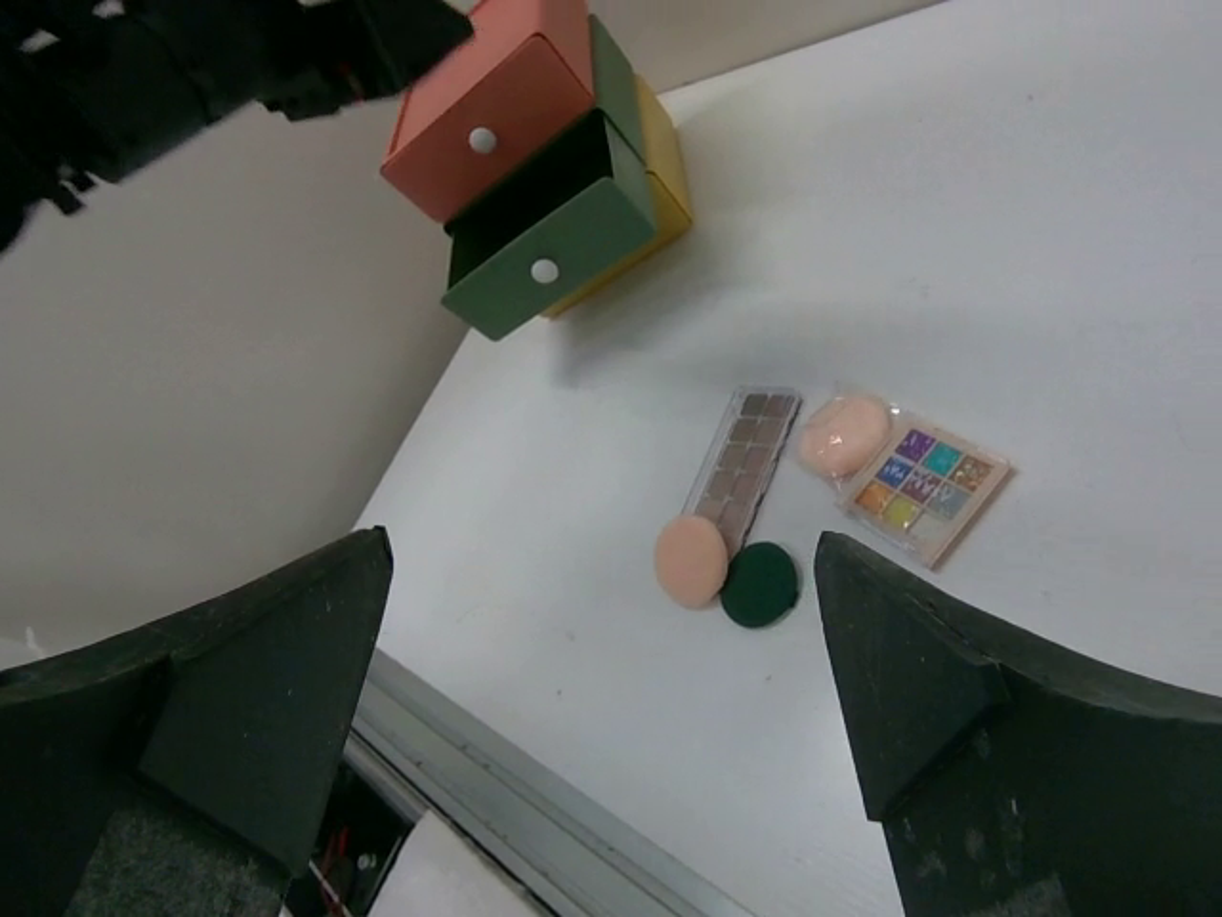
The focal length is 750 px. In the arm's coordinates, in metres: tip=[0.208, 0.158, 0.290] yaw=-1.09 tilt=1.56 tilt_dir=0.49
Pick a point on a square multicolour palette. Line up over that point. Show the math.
Square multicolour palette: pixel (930, 482)
Where the gripper would land: (1014, 823)
Error right in the image: about 0.010 m, after correcting for the viewing angle (in raw pixels, the point is left of the landing spot)
Error up in the image: about 0.172 m
Image right, in the arm's axes = (cos(yaw), sin(yaw)) = (cos(-1.09), sin(-1.09)) = (0.462, -0.887)
Image up, in the arm's axes = (-sin(yaw), cos(yaw)) = (0.887, 0.462)
Move = error right * image right + error up * image up = 0.010 * (0.462, -0.887) + 0.172 * (0.887, 0.462) = (0.157, 0.071) m
New position = tip + move = (0.208, 0.158) + (0.157, 0.071) = (0.365, 0.229) m
Length of the move = sqrt(0.157^2 + 0.071^2) = 0.172 m
Lined up before moving (within 0.02 m)? 0.172 >= 0.02, so no
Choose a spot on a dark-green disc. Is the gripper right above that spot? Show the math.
Dark-green disc: pixel (760, 581)
Where the gripper would land: (1014, 823)
Error right in the image: about -0.099 m
Error up in the image: about 0.145 m
Image right, in the arm's axes = (cos(yaw), sin(yaw)) = (cos(-1.09), sin(-1.09)) = (0.462, -0.887)
Image up, in the arm's axes = (-sin(yaw), cos(yaw)) = (0.887, 0.462)
Move = error right * image right + error up * image up = -0.099 * (0.462, -0.887) + 0.145 * (0.887, 0.462) = (0.083, 0.155) m
New position = tip + move = (0.208, 0.158) + (0.083, 0.155) = (0.291, 0.313) m
Length of the move = sqrt(0.083^2 + 0.155^2) = 0.176 m
Lined up (within 0.02 m)? 0.176 >= 0.02, so no
